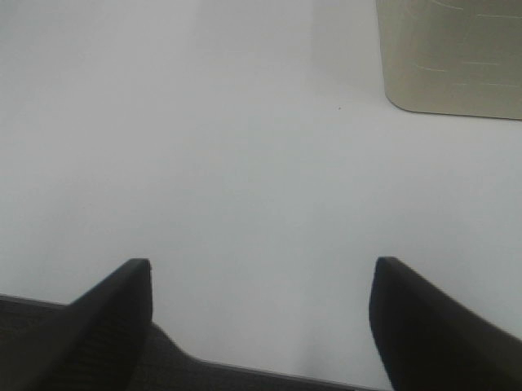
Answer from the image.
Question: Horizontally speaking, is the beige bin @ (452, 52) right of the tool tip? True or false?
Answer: true

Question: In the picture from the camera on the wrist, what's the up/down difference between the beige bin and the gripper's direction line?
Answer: up: 1.9in

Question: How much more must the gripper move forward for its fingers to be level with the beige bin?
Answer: roughly 11.5in

